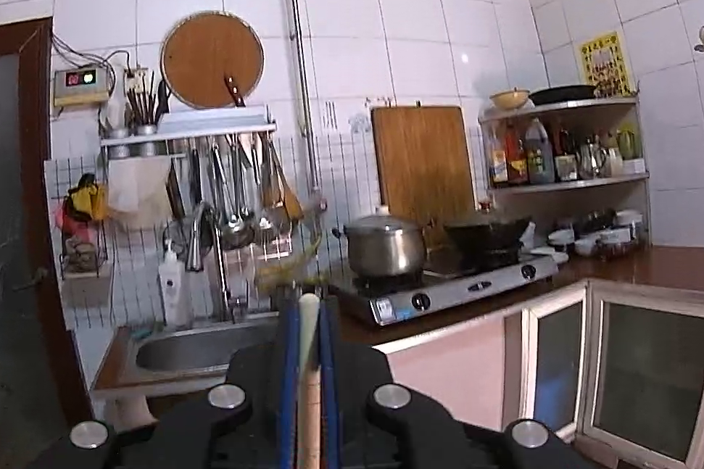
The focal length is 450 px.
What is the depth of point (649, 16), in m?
1.354
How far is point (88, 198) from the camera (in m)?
1.211
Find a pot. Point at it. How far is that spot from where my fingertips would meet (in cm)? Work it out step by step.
Where the fingertips would meet: pixel (309, 316), depth ≈ 12.9 cm
Pot: pixel (386, 245), depth ≈ 126.9 cm
Forward = object depth - fingertip depth = 126.9 - 12.9 = 114.0 cm
Right of the fingertips ≈ 23.0 cm
Down from the fingertips ≈ 11.4 cm
Straight-line distance = √(forward² + right² + down²) = √(114.0² + 23.0² + 11.4²) = 116.9 cm
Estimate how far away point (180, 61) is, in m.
1.482
